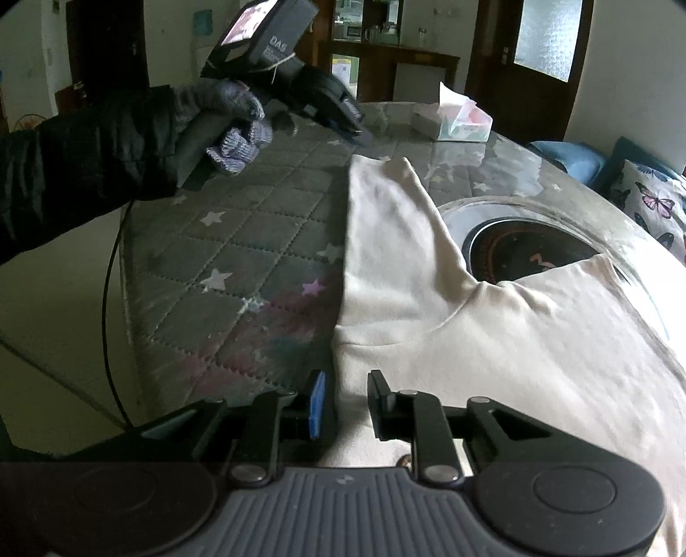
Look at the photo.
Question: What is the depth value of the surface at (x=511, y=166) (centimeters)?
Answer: 47 cm

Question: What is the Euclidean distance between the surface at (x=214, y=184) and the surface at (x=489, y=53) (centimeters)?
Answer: 256 cm

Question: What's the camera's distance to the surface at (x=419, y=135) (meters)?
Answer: 0.53 m

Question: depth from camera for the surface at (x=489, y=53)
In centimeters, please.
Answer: 188 cm

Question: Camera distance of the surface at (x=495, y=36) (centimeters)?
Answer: 179 cm

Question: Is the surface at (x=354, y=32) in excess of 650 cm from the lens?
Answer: No

